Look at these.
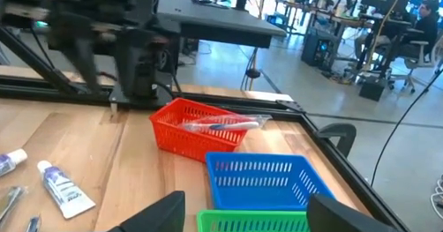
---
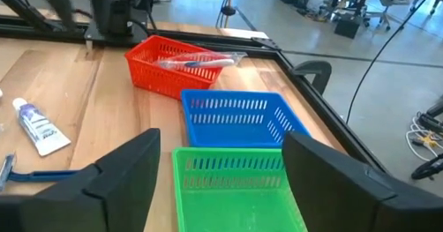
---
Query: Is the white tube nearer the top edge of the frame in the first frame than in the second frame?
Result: no
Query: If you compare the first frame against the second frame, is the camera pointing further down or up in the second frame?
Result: down
